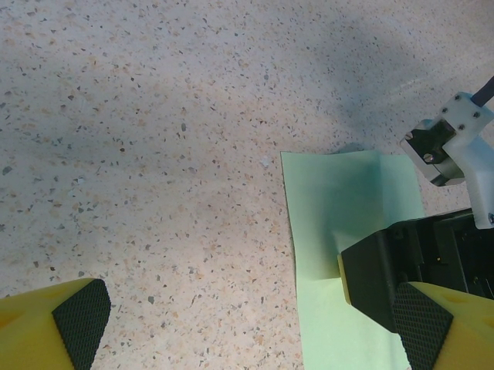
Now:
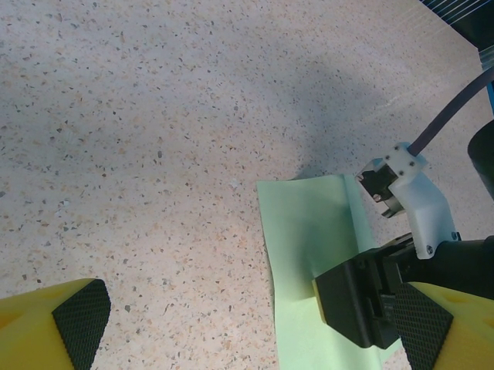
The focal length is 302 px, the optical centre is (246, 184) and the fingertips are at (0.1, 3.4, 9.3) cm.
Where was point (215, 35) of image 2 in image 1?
out of view
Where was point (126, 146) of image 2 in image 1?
[146, 117]
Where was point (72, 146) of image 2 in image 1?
[85, 115]
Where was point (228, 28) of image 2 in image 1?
out of view
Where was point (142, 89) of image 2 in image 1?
[163, 53]
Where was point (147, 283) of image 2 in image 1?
[171, 272]
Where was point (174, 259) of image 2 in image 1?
[201, 245]
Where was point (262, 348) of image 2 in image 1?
[297, 343]
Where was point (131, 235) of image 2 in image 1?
[153, 218]
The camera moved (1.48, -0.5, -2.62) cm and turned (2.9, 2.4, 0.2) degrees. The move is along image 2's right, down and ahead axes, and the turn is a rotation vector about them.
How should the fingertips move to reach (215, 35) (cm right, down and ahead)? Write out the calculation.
Same point in image 1: out of view, so can't triangulate
Depth by eye ≈ 27.4 cm
Right of the camera ≈ -2.9 cm
Down from the camera ≈ -13.7 cm
From the fingertips = (right, down, depth) - fingertips = (-2.9, -13.7, 27.4) - (0.1, 3.4, 9.3) = (-3.0, -17.1, 18.1) cm
Between the fingers? no
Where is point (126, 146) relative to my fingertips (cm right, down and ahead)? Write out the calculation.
Same point in image 1: (146, 117)
Lens distortion: small
With the camera's turn undone = (146, 117) rotated by (-2.9, -2.4, -0.2) degrees = (133, 132)
Shift in y = 132 - 146 = -14 px
Pixels from centre = 132 - 184 = -52 px
Depth = (focal length * move down - pixels from centre * move ahead) / shift = (302 * (-0.5) - (-52) * (-2.62)) / (-14) = (-151 - 136.24) / (-14) = -287.24 / (-14) = 20.5 cm
Right of the camera ≈ -8.3 cm
Down from the camera ≈ -2.6 cm
From the fingertips = (right, down, depth) - fingertips = (-8.3, -2.6, 20.5) - (0.1, 3.4, 9.3) = (-8.4, -6.0, 11.2) cm
Between the fingers? no
